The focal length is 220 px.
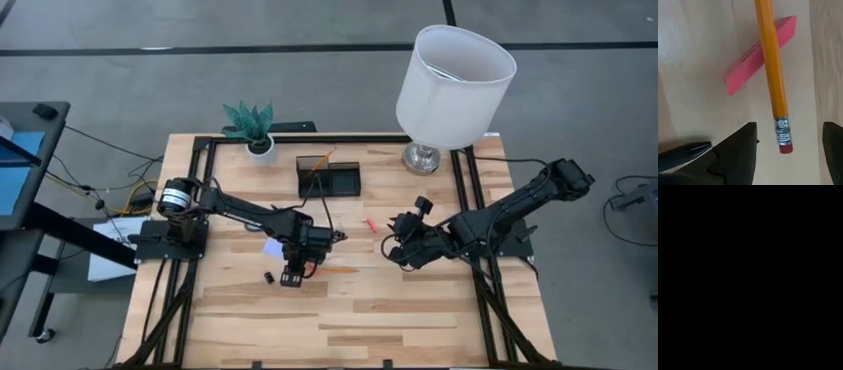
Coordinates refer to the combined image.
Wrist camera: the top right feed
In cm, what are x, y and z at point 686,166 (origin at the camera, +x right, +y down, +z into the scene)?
(-1.8, 2.1, 6.5)

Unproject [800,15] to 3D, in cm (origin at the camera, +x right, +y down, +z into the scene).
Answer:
(2.9, -4.4, 12.4)

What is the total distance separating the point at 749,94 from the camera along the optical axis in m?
0.131

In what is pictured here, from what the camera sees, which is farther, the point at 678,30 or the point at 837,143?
the point at 678,30

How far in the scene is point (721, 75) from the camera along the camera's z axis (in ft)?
0.411

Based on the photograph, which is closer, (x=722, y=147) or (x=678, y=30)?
(x=722, y=147)

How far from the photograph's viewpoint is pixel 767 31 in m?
0.097

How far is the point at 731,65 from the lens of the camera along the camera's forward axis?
0.409 feet

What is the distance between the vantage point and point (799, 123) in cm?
14.2

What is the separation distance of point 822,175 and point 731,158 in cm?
11.4

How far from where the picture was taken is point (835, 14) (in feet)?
0.417

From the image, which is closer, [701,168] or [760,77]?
[701,168]

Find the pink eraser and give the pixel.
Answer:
[757,54]

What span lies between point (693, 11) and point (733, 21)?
20 millimetres

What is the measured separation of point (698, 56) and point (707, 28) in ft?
0.050

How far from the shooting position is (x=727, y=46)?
0.399ft

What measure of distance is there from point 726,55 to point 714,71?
11 mm

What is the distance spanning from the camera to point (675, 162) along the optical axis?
0.124 m
